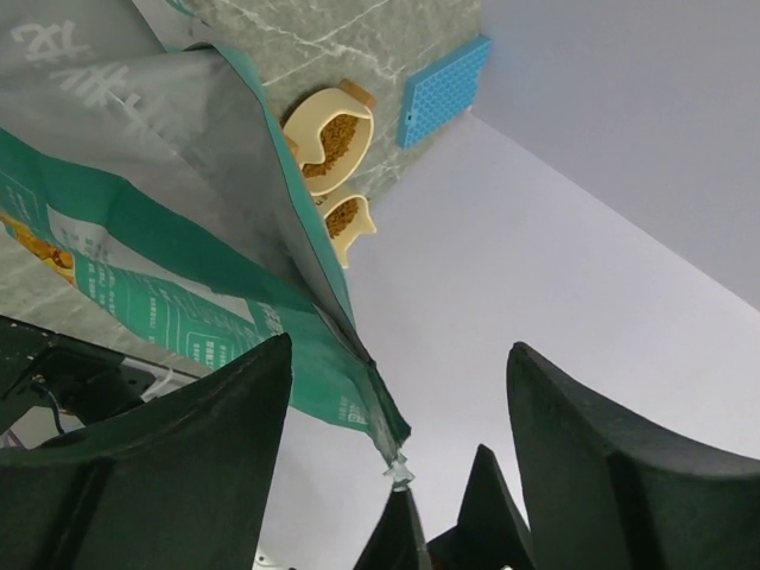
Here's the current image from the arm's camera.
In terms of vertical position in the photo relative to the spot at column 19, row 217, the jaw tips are further down.
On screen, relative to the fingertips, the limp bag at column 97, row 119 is higher.
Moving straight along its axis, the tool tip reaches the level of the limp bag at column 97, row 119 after 2.8 inches.
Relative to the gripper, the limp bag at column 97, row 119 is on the left.
